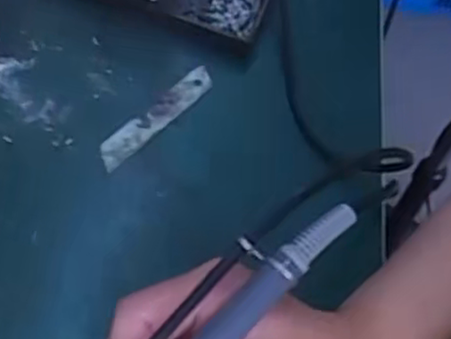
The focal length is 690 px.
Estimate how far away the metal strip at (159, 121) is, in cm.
43.6
